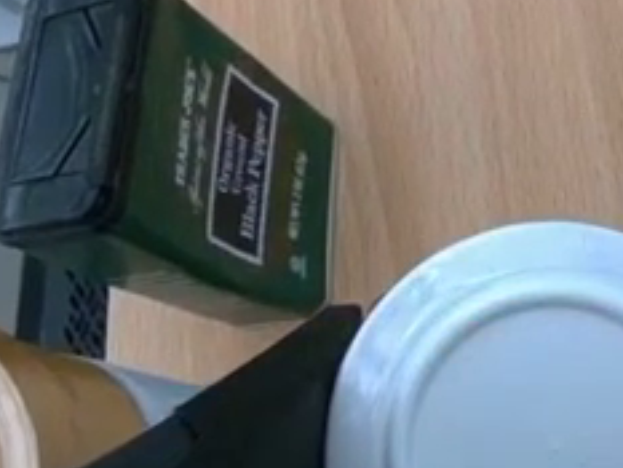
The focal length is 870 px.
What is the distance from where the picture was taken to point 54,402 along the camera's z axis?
0.405 ft

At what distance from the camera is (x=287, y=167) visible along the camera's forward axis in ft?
0.722

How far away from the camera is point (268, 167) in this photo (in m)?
0.213

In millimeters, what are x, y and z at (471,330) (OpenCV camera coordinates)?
(16, 9, 83)

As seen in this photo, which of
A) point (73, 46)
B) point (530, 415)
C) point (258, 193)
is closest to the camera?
point (530, 415)

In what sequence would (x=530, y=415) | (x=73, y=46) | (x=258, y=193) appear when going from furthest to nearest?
(x=258, y=193) → (x=73, y=46) → (x=530, y=415)

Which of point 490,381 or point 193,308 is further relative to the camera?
point 193,308

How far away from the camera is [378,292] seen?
222mm

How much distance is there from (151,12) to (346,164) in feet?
0.252

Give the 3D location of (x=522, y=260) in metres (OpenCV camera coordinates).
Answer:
(0.021, 0.003, 0.085)

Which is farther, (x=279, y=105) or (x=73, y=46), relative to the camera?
(x=279, y=105)

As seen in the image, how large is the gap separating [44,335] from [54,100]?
4.622 ft

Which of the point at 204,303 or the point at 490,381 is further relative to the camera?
the point at 204,303

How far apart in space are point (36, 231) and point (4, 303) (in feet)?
4.979

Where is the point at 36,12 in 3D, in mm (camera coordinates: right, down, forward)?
(-55, -45, 187)

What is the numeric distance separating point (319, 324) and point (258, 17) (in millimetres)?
192

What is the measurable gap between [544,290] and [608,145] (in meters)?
0.132

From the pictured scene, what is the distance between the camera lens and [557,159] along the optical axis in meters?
0.207

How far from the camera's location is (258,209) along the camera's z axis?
20.7cm

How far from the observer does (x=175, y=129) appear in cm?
18.4

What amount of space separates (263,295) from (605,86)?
9.8cm

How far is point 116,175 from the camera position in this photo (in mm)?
167

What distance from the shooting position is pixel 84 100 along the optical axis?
0.568 ft
